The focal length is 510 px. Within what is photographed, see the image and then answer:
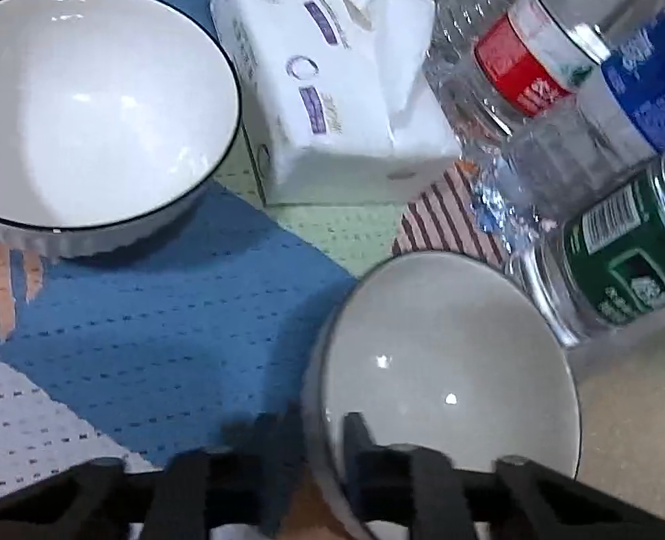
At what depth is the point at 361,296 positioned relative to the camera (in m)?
0.178

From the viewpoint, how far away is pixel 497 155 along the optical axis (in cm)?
28.7

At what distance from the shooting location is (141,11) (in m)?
0.183

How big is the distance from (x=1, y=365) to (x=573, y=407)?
0.222 metres

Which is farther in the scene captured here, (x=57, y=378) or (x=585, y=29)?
(x=585, y=29)

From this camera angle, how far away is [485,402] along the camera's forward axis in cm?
19.8

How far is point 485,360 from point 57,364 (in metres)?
0.167

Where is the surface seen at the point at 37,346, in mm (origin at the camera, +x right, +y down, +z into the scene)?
(-109, 27, 165)

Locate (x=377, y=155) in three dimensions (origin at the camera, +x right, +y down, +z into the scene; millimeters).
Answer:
(20, -51, 224)

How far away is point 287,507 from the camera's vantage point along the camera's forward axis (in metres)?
0.183

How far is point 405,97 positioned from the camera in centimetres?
21.7

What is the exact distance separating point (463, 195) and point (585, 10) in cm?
14.0

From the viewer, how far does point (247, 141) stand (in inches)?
9.78

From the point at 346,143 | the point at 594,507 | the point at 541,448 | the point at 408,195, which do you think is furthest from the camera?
the point at 408,195

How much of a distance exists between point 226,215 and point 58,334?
9.2 centimetres

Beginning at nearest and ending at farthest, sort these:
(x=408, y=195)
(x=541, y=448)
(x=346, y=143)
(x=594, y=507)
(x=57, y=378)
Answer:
(x=594, y=507) → (x=57, y=378) → (x=541, y=448) → (x=346, y=143) → (x=408, y=195)

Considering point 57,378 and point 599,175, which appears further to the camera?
point 599,175

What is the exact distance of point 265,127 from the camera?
220 millimetres

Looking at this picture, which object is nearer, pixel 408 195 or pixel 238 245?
pixel 238 245

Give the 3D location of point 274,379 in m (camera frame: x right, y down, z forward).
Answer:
(-0.024, 0.045, 0.204)

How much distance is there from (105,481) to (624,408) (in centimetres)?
22.1

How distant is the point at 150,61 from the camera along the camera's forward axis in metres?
0.192

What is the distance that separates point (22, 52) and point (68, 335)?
0.119 metres
